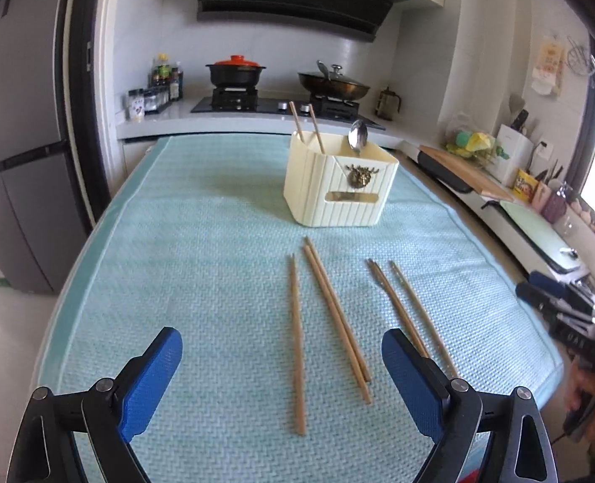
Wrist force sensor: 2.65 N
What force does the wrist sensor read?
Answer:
The wrist force sensor reads 2.65 N.
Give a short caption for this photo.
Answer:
Robot gripper over chopsticks on a kitchen table
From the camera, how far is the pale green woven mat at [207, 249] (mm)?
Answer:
I'd say 343mm.
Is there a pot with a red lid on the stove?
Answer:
Yes, there is.
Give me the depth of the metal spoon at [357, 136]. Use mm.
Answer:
450mm, roughly.
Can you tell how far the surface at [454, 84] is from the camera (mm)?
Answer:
843mm from the camera.
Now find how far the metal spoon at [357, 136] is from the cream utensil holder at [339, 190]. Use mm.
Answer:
Straight line: 146mm.
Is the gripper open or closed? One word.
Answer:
Open
